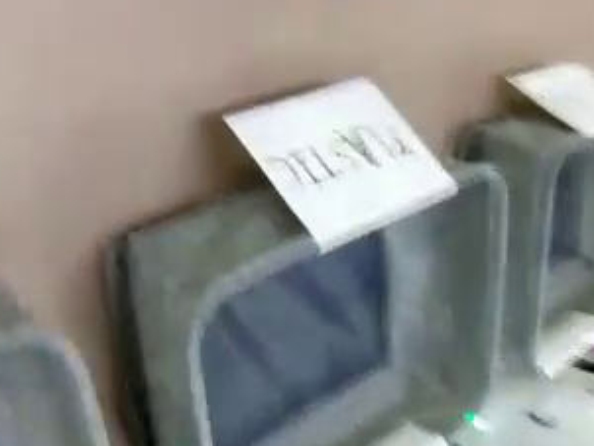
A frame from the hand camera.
What's the camera depth reading for the point at [61, 409]?

about 36 centimeters

which is nearer, the point at [559, 427] or the point at [59, 67]

the point at [59, 67]

Tell me how far into the scene the point at [75, 193] sits, measured from the camera.

about 40 centimeters

What is the depth value of the point at [134, 191]?

about 43 centimeters

Give me the direct distance from the point at [59, 67] to the point at [134, 191].

about 9 centimeters

Kindly provide the distance between the point at [61, 409] and the point at [559, 427].

about 65 centimeters

So how far is the point at [97, 38] from the point at [75, 193]?

about 9 centimeters

